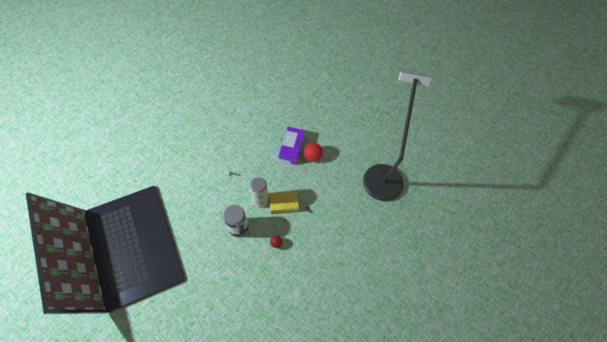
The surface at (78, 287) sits 1.09 meters from the camera.
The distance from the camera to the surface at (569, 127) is 1.50 meters.
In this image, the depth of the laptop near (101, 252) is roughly 1.23 meters.
